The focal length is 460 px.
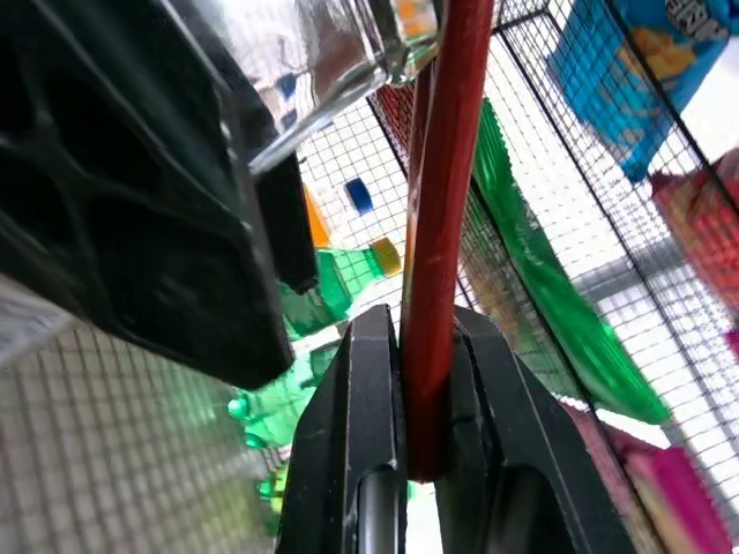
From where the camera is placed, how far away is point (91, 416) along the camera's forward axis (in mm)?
198

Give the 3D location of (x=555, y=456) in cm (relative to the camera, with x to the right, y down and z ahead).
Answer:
(2.5, 2.4, 5.9)

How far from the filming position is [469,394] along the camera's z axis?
0.07m

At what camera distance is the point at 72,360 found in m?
0.20

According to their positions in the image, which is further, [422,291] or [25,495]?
[25,495]

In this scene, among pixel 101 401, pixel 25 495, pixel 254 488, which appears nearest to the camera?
pixel 25 495

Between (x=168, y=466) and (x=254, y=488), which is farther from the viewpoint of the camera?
(x=254, y=488)

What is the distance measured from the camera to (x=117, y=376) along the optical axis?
224 millimetres

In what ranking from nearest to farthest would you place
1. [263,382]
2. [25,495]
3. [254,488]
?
[263,382]
[25,495]
[254,488]

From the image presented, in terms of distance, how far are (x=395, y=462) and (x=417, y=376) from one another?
0.01m

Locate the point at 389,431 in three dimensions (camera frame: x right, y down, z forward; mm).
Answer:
(4, 21, 61)

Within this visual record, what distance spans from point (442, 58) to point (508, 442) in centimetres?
5.3

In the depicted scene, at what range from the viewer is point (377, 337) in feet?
0.26

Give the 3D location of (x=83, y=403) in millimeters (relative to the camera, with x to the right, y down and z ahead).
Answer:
(-120, 55, 197)

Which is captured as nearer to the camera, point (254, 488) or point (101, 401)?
point (101, 401)

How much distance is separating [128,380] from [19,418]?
0.07 meters

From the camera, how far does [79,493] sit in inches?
6.90

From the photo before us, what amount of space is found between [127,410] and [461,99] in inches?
8.76

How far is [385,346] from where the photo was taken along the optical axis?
76 millimetres

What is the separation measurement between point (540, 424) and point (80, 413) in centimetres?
19.7

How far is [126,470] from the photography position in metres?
0.20

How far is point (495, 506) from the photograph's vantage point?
0.06 metres
